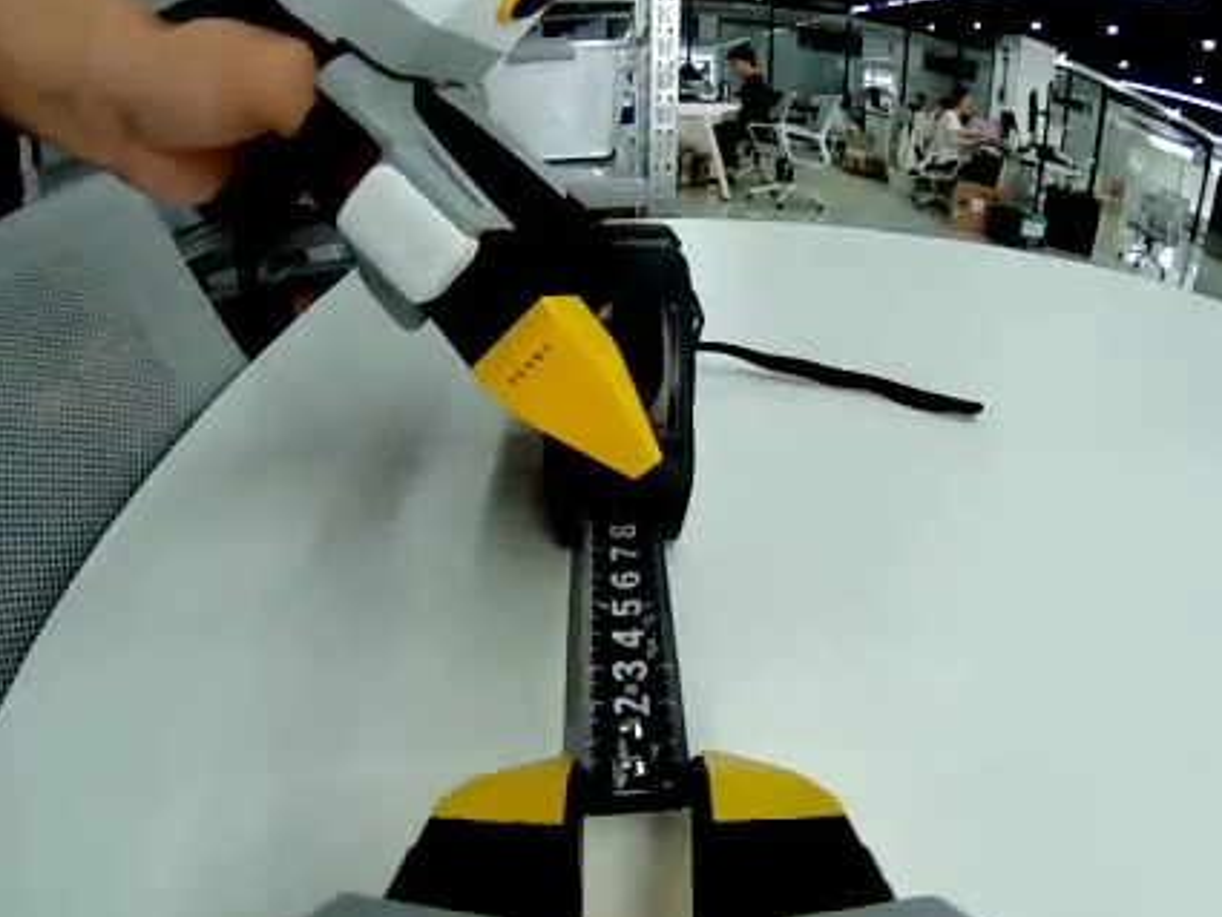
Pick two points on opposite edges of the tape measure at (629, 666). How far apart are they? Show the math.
Physical size ≈ 2.5 cm
Edges: (570, 666), (677, 666)
Size in pixels = 677 - 570 = 107 px
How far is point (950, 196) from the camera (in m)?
4.08
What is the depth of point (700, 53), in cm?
448.6
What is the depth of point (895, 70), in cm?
463.9
